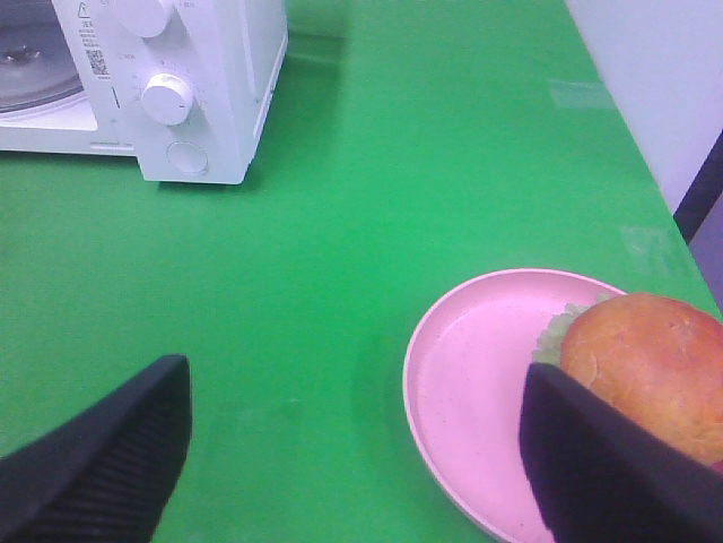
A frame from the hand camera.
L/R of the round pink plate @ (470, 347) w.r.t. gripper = right
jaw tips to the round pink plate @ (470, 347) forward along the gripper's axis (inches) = 10
